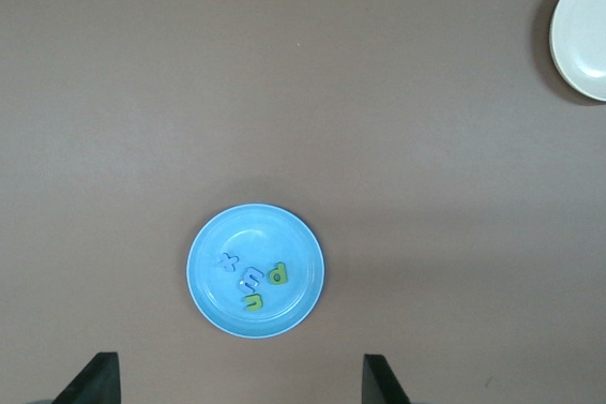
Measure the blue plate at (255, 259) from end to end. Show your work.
Actual size ≈ 20.0 cm
Edges: (207, 222), (303, 319)
Apparent size = √((303 − 207)² + (319 − 222)²) = 136 px
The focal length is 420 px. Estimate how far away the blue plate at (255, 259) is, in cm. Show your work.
Distance from the camera = focal length × actual size / apparent size = 420 × 20.0 / 136 = 61.8 cm
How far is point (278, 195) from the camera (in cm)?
62.0
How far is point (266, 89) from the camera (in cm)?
60.5
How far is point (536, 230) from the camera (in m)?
0.64
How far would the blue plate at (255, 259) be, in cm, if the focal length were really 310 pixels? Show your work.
Distance from the camera = focal length × actual size / apparent size = 310 × 20.0 / 136 = 45.6 cm
